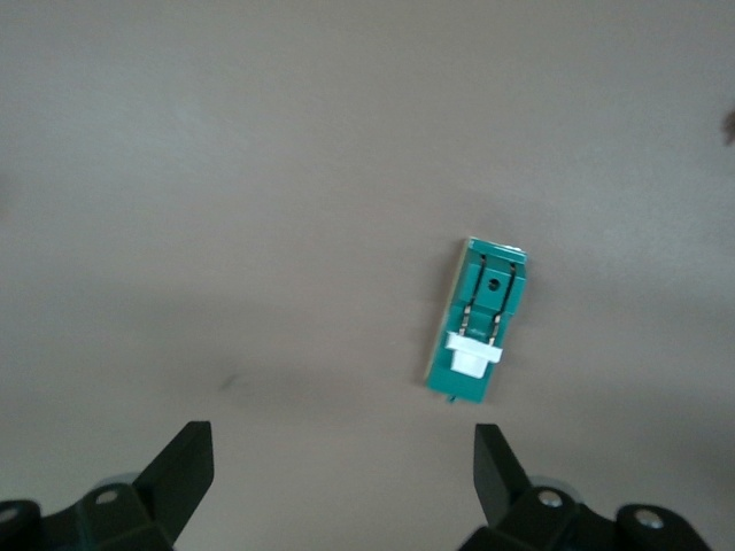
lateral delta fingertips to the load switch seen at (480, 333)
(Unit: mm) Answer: 89 millimeters right.
